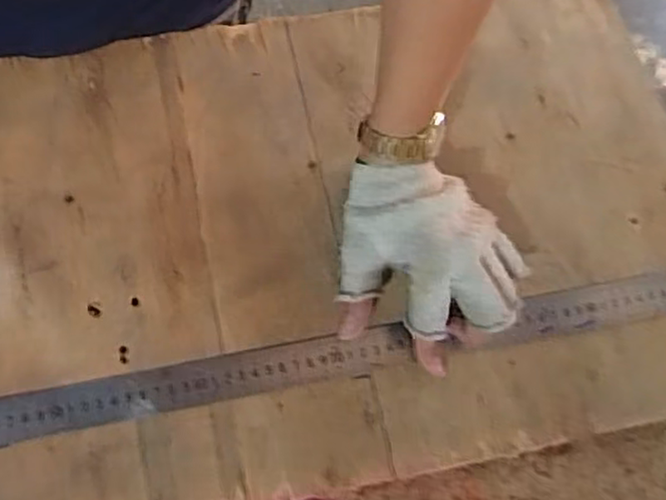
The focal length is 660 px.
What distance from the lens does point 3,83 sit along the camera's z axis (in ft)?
1.52

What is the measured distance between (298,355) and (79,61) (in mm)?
279

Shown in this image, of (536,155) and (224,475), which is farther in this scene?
(536,155)

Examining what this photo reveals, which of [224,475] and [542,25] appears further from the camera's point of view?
[542,25]

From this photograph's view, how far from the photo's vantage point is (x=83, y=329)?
0.43 metres

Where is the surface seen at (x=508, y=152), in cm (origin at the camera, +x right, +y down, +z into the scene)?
(13.2, -7.8, 55.6)

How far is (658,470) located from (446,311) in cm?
18.5

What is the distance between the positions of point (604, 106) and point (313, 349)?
1.052ft

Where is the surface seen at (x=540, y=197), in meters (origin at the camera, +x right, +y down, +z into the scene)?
(0.152, -0.042, 0.549)

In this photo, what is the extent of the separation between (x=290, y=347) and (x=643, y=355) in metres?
0.25

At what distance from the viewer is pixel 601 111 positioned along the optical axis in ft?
1.93

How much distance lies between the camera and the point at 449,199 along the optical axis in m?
0.48

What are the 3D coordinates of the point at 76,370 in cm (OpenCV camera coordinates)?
(-17.1, 8.1, 42.6)

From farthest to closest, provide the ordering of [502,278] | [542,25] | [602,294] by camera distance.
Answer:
[542,25]
[602,294]
[502,278]

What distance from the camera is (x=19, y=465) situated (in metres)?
0.40

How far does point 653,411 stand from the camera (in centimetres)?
51.0

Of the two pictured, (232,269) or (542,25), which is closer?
(232,269)

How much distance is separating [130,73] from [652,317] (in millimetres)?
422

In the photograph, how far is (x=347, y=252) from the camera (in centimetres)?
47.8

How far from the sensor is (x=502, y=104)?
0.57 meters

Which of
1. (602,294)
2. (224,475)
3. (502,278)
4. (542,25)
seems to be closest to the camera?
(224,475)

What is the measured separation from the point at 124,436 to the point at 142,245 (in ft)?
0.43

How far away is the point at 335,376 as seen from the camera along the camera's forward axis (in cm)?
47.3
